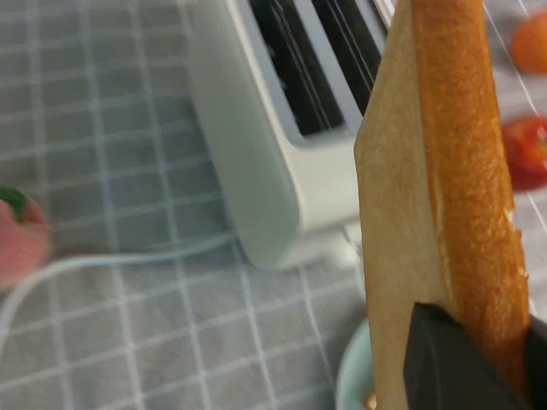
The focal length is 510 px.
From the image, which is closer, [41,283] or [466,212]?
[466,212]

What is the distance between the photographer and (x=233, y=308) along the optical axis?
413 millimetres

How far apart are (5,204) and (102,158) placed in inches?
3.59

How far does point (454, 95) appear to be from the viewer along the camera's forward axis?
106 millimetres

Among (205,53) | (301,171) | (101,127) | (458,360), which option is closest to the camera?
(458,360)

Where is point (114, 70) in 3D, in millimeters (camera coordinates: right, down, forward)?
(-142, -119, 459)

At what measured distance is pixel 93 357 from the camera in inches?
14.74

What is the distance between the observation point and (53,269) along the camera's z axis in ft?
1.28

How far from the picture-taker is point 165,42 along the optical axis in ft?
1.57

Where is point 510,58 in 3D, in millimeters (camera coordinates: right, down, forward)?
(247, -153, 547)

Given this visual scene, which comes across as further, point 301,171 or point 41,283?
point 41,283

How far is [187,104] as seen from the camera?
0.46 metres

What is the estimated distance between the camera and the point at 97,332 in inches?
15.02

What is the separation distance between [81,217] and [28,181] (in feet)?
0.17

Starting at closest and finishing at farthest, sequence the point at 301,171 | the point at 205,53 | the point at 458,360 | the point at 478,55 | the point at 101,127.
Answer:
the point at 458,360 < the point at 478,55 < the point at 301,171 < the point at 205,53 < the point at 101,127

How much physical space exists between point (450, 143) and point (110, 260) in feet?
1.12

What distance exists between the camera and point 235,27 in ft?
0.99

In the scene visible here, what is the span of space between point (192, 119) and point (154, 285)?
148mm

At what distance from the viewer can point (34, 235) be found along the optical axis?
0.37 meters

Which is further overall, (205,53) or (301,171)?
(205,53)

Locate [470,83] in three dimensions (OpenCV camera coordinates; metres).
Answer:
(0.040, -0.025, 0.107)

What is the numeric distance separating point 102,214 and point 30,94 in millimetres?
126

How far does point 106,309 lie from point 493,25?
485 mm
